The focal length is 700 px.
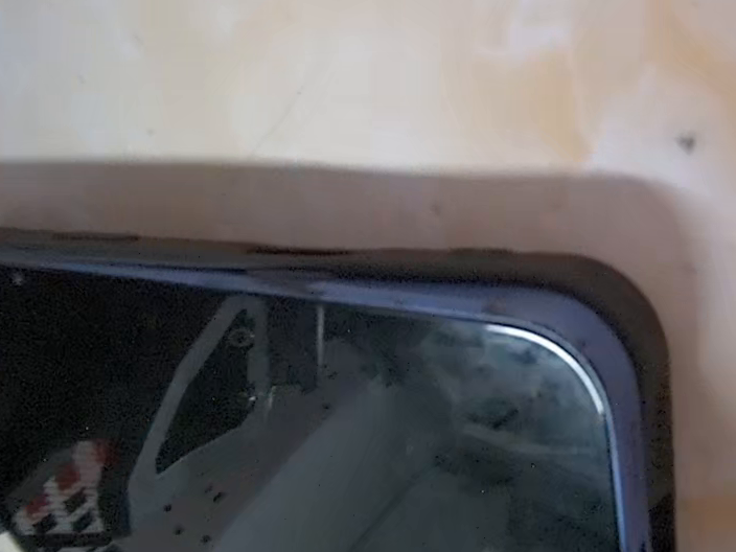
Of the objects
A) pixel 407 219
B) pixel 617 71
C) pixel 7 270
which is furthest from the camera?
pixel 7 270

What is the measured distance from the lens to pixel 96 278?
0.421 feet

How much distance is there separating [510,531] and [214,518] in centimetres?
6.0

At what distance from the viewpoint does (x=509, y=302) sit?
0.082m

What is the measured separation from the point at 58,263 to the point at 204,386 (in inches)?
1.15

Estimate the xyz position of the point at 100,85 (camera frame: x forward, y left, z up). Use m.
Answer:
(0.120, 0.035, 0.026)

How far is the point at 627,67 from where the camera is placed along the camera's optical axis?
6.8 cm

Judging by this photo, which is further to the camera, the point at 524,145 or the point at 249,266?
the point at 249,266

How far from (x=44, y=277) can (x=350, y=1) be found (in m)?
0.072

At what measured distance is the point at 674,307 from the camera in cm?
7.4

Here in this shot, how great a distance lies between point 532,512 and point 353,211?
0.044 meters

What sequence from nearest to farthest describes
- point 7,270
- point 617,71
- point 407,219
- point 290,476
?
point 617,71 → point 407,219 → point 290,476 → point 7,270

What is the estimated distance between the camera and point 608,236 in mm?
76

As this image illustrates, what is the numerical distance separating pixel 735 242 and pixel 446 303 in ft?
0.116

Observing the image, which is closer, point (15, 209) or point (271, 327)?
point (271, 327)

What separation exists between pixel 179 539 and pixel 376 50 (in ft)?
0.313

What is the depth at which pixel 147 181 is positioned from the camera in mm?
122

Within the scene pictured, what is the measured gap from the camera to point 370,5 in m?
0.086

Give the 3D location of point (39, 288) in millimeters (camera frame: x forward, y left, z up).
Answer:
(137, 48, -2)

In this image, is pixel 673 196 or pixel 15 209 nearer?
pixel 673 196

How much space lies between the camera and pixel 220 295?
0.113 metres

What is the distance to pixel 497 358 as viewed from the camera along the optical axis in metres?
0.085

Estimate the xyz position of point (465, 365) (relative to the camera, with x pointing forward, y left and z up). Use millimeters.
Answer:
(88, -12, -10)
